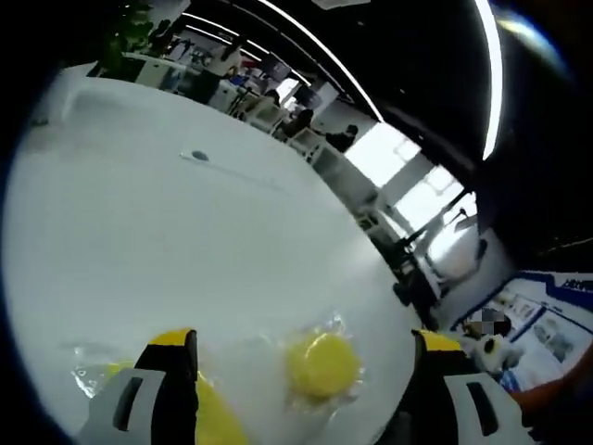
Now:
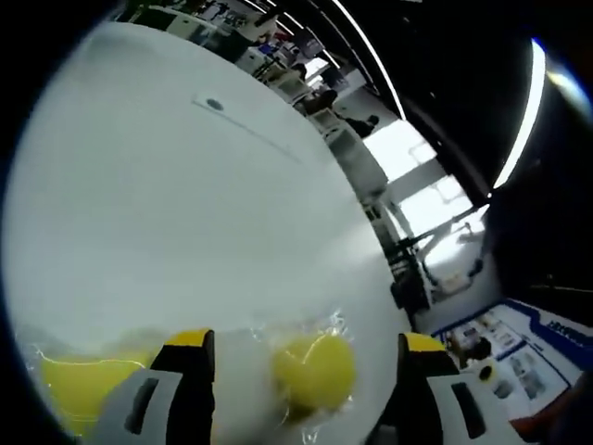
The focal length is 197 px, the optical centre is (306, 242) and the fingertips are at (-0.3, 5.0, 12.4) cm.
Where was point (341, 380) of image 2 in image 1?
[345, 372]
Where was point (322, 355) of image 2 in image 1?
[323, 351]
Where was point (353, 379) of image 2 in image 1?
[358, 370]
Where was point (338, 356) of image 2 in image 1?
[338, 351]
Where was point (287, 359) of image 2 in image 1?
[292, 357]
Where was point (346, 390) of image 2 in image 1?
[352, 381]
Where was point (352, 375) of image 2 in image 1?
[356, 367]
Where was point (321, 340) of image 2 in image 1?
[321, 339]
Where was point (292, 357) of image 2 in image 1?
[296, 355]
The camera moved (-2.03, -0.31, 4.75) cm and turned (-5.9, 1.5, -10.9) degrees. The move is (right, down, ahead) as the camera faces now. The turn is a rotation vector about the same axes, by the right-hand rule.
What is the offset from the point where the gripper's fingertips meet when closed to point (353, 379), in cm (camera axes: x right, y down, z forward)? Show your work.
Match in image 1: (358, 370)
Lens distortion: too large to triangulate
Estimated depth ≈ 15.8 cm
Right of the camera ≈ 4.7 cm
Down from the camera ≈ 13.8 cm
From the fingertips = (right, down, depth) − fingertips = (4.7, 13.8, 15.8) − (-0.3, 5.0, 12.4) = (5.0, 8.8, 3.4) cm
Between the fingers? no
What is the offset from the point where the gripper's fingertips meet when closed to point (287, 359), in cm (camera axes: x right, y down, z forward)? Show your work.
Match in image 1: (292, 357)
Lens distortion: large, but it mostly cancels out here
Without the rotation = (292, 357) rotated by (5.9, -1.5, 10.9) degrees = (269, 327)
Parallax in y = 327 − 359 = -32 px
Pixels from centre = 327 − 242 = 85 px
Depth = (focal length × move down − pixels from centre × move ahead) ÷ parallax = (197 × (-0.31) − 85 × 4.75) ÷ (-32) = (-61.07 − 403.75) ÷ (-32) = -464.82 ÷ (-32) = 14.5 cm
Right of the camera ≈ -1.6 cm
Down from the camera ≈ 9.9 cm
From the fingertips = (right, down, depth) − fingertips = (-1.6, 9.9, 14.5) − (-0.3, 5.0, 12.4) = (-1.3, 4.9, 2.1) cm
Between the fingers? no
